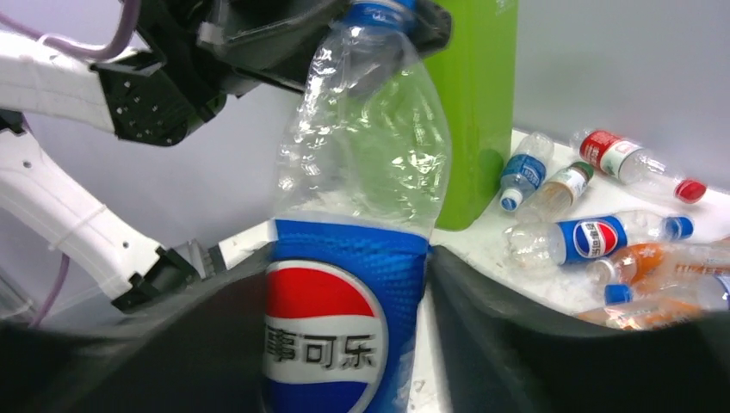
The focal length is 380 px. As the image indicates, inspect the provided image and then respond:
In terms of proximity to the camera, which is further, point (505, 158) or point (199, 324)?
point (505, 158)

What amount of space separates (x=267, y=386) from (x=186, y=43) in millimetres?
234

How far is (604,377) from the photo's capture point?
0.05 meters

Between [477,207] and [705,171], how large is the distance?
350 millimetres

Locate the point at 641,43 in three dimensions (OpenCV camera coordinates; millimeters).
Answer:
(434, -253, 573)

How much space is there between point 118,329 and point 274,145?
0.71m

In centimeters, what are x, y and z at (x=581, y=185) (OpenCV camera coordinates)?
(34.6, -3.3, 58.6)

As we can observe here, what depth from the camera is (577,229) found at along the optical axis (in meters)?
0.48

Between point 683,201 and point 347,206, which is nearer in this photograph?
point 347,206

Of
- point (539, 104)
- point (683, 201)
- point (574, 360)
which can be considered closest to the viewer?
point (574, 360)

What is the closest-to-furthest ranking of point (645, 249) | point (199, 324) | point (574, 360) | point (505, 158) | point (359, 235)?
point (574, 360)
point (199, 324)
point (359, 235)
point (645, 249)
point (505, 158)

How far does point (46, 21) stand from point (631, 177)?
90.3cm

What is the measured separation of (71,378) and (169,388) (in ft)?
0.07

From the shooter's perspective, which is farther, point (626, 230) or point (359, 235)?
point (626, 230)

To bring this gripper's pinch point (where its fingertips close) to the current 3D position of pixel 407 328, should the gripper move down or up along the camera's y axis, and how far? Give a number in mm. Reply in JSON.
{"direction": "down", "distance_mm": 20}

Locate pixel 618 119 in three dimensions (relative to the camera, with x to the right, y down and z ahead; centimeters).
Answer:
(45.4, -15.4, 65.5)

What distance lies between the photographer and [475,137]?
0.55 m

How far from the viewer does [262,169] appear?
761 mm

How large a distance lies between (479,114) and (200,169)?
504 mm

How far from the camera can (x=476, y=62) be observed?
0.49 metres

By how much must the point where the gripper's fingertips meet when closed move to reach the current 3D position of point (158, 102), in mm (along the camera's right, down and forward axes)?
(-142, -92, 115)

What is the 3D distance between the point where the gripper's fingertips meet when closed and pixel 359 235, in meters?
0.04

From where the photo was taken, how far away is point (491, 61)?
1.726 feet

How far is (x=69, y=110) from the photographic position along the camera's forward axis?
0.951 ft

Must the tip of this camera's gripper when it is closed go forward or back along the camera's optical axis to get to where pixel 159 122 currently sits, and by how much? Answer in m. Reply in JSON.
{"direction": "forward", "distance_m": 0.124}

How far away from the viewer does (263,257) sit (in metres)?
0.12

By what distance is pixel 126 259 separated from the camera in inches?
16.20
